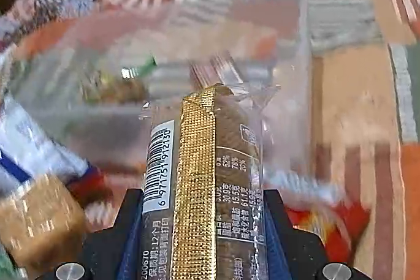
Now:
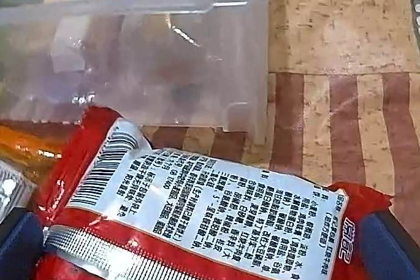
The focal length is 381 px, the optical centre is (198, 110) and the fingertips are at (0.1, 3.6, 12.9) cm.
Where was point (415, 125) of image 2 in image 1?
[392, 171]
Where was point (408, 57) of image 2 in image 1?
[390, 132]
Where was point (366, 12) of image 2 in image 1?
[367, 106]
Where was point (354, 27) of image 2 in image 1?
[360, 115]
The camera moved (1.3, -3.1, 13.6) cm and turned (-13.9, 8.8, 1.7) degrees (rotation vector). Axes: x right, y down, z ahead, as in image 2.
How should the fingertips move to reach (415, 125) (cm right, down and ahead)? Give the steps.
Same point in image 1: (392, 171)
Lens distortion: too large to triangulate
Depth by eye ≈ 13.9 cm
Right of the camera ≈ 9.0 cm
Down from the camera ≈ 0.6 cm
From the fingertips = (right, down, depth) - fingertips = (9.0, 0.6, 13.9) - (0.1, 3.6, 12.9) = (8.9, -3.0, 1.0) cm
Would closing now pinch that exact spot? no
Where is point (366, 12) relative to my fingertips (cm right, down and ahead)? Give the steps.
Same point in image 1: (367, 106)
Lens distortion: too large to triangulate
Depth by eye ≈ 16.8 cm
Right of the camera ≈ 8.2 cm
Down from the camera ≈ -4.8 cm
From the fingertips = (right, down, depth) - fingertips = (8.2, -4.8, 16.8) - (0.1, 3.6, 12.9) = (8.1, -8.4, 3.9) cm
Would closing now pinch that exact spot? no
